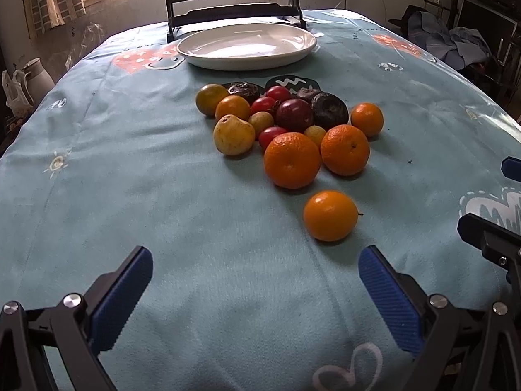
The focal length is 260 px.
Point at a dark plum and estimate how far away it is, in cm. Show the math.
Location: (294, 114)
Opposite edges: (275, 115), (313, 115)
Size in the image = 313 − 275 = 38 px
True size ≈ 3.9 cm
Distance = focal length × true size ÷ size in the image = 260 × 3.9 ÷ 38 = 26.7 cm
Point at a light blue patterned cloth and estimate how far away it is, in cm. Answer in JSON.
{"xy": [130, 161], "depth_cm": 24.3}
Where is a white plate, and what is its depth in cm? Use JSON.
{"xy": [247, 46], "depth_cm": 46.2}
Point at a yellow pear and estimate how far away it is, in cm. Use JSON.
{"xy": [233, 135], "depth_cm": 22.4}
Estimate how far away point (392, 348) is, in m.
0.106
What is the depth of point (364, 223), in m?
0.183
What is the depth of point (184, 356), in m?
0.113
